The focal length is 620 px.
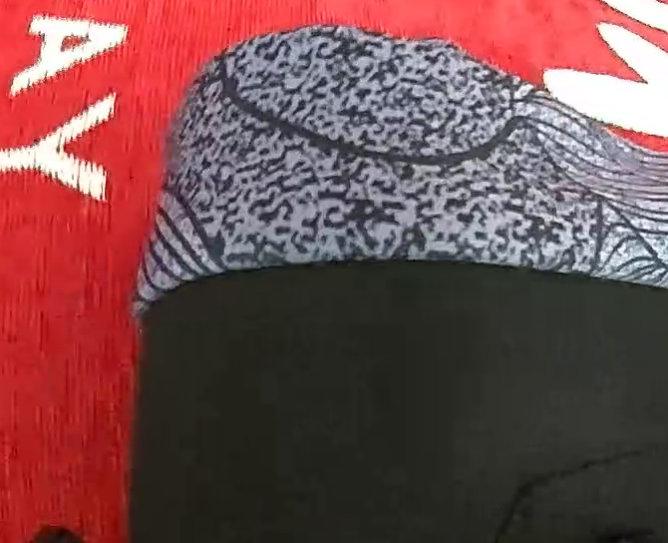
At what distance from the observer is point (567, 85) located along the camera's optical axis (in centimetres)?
21.4

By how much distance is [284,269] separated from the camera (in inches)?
3.67

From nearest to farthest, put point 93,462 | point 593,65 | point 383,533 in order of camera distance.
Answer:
point 383,533
point 93,462
point 593,65

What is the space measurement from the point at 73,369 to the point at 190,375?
0.233 feet

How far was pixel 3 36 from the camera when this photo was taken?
6.79 inches

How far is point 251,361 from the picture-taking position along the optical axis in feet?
0.291

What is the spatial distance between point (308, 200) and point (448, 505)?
0.050 metres

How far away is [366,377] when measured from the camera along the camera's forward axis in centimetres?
8.8

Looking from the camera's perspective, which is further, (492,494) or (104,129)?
(104,129)

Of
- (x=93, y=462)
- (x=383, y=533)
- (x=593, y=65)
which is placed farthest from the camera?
(x=593, y=65)

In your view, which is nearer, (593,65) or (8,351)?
(8,351)

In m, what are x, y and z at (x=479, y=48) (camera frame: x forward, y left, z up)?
(0.209, -0.051, 0.081)

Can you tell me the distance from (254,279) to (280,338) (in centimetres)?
1.0

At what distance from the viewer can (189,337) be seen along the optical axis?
0.092 metres

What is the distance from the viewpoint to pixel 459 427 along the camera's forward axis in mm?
87

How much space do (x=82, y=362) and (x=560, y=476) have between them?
0.376 feet

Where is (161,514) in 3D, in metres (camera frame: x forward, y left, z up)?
(0.084, 0.026, -0.035)

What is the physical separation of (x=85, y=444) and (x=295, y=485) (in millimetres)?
81

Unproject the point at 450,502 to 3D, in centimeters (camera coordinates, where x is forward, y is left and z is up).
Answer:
(8.5, -1.7, -3.3)

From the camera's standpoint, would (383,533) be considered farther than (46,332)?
No

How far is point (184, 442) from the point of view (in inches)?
3.40

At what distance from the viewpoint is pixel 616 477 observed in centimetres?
9.8

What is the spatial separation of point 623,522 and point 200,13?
0.608ft
